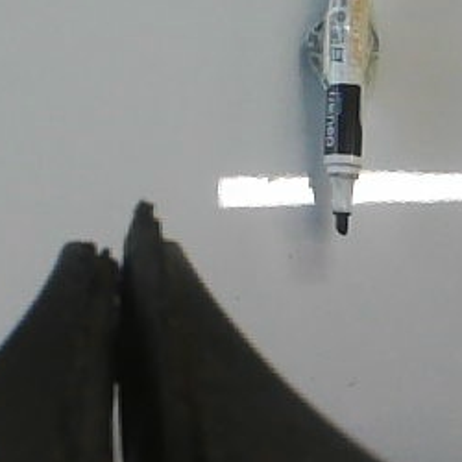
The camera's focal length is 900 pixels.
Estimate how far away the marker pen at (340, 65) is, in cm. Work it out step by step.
True size ≈ 1.8 cm
Endpoints: (322, 65), (368, 65)
Size in the image = 368 − 322 = 46 px
Distance from the camera = focal length × true size / size in the image = 900 × 1.8 / 46 = 35.2 cm
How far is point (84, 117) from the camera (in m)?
0.379
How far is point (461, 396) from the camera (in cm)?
35.5
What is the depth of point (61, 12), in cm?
38.7
